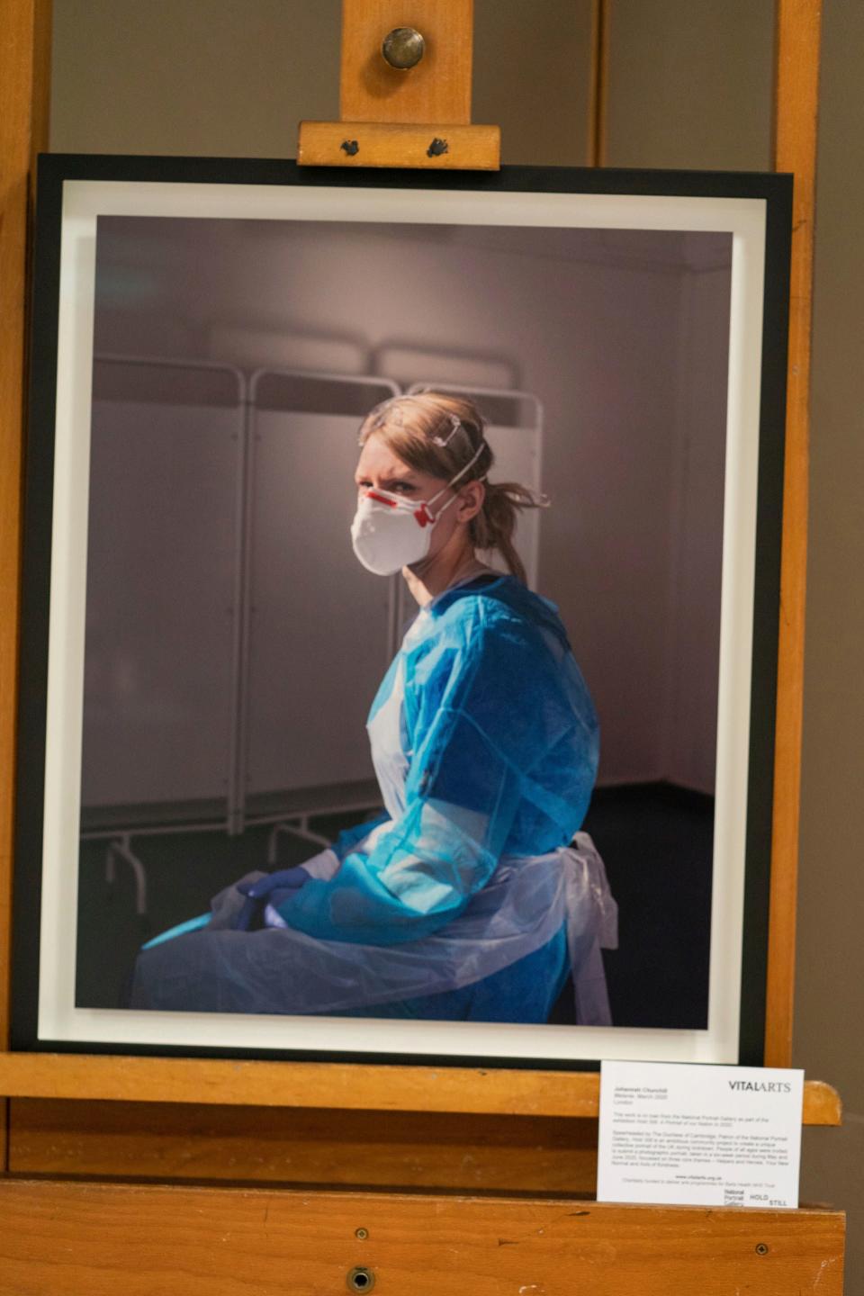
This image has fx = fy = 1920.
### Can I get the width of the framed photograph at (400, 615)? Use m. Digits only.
0.51

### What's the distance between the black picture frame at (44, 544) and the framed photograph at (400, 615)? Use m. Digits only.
0.25

